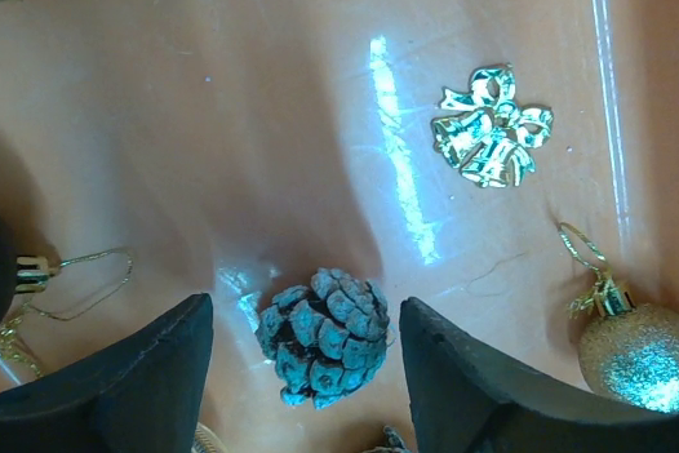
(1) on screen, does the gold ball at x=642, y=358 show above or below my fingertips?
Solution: The gold ball at x=642, y=358 appears below the fingertips in the photo.
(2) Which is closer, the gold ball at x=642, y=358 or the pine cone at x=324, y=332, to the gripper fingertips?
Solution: Of the gold ball at x=642, y=358 and the pine cone at x=324, y=332, the manipulator's fingertips sit nearer to the pine cone.
